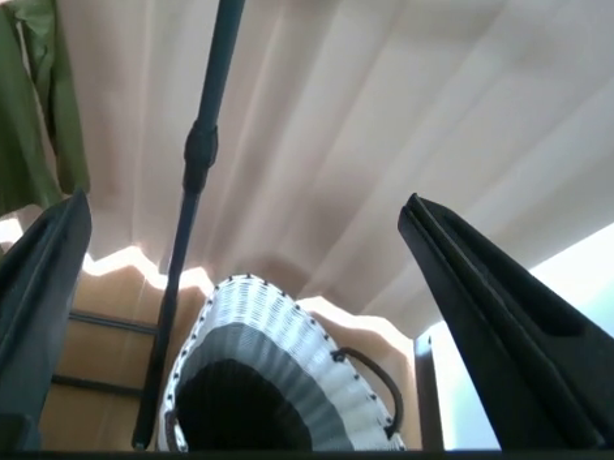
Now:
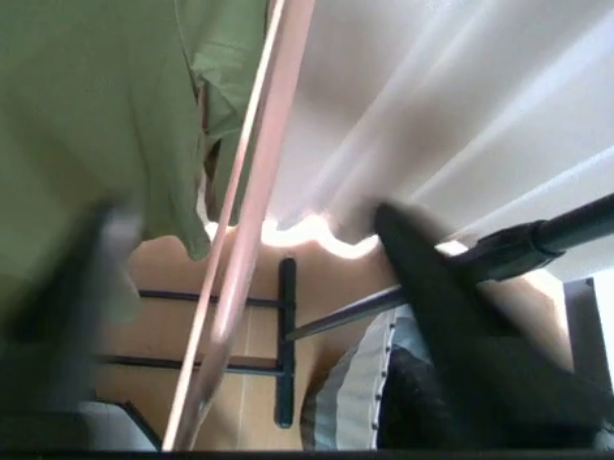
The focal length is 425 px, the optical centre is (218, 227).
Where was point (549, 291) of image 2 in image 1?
[403, 349]
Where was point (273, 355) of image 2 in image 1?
[141, 379]
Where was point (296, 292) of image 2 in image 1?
[173, 323]
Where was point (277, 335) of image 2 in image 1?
[148, 361]
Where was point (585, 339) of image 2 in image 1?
[429, 390]
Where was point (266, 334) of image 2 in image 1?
[138, 358]
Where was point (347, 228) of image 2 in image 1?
[224, 266]
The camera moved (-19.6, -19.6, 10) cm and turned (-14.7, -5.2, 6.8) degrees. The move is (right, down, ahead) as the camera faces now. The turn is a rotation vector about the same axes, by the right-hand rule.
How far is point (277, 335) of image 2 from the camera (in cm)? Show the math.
Match in image 1: (148, 361)
Lens distortion: small
Without the rotation = (148, 361) rotated by (14.7, 5.2, -6.8) degrees = (199, 252)
Shift in y = 252 − 335 = -83 px
Pixels from centre = 252 − 227 = 25 px
Depth = (focal length × move down − pixels from centre × move ahead) ÷ shift = (425 × (-19.6) − 25 × 10) ÷ (-83) = (-8330 − 250) ÷ (-83) = -8580 ÷ (-83) = 103.4 cm
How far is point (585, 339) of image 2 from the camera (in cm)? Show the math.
Match in image 1: (429, 390)
Lens distortion: too large to triangulate
Estimated depth ≈ 98.1 cm
